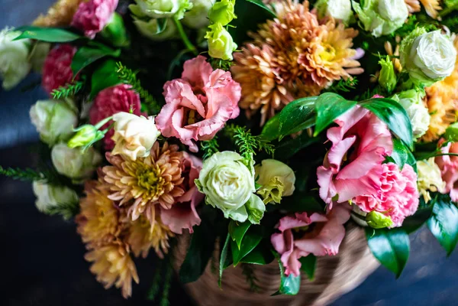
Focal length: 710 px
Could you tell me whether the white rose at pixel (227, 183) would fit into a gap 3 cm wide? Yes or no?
no
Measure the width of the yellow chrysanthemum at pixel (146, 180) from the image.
5.9 cm
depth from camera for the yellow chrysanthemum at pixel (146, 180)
53.9 cm
